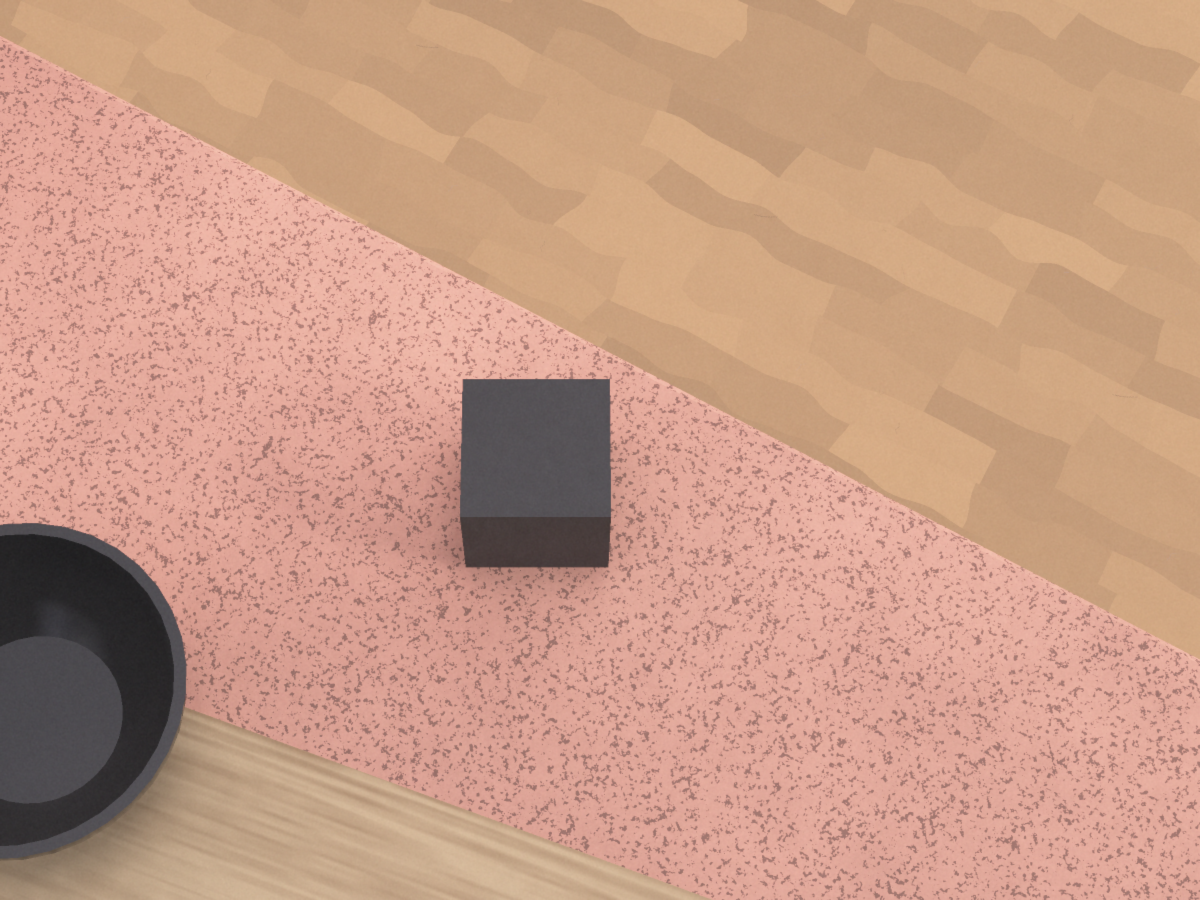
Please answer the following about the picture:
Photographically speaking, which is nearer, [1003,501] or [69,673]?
[69,673]

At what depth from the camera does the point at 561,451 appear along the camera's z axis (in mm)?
589

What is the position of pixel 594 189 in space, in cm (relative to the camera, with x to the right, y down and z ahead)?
(-0.4, -18.2, 163.8)

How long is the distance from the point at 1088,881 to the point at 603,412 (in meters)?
0.169

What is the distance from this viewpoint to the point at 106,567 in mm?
587

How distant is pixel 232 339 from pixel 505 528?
105mm

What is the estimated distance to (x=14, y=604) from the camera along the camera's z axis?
60.0 cm

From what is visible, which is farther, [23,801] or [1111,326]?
[1111,326]

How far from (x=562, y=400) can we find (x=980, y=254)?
1071 mm

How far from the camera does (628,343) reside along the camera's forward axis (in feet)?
5.228

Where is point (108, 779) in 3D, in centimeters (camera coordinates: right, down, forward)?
(-12.3, 8.2, 58.6)

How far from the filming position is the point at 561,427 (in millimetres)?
591

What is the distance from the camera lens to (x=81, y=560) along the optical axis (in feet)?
1.935

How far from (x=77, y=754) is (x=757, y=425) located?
101.3cm

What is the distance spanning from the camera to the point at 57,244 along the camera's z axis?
651mm

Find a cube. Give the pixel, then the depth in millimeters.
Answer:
[535,473], 587 millimeters

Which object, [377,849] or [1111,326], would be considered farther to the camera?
[1111,326]

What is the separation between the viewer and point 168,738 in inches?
22.20
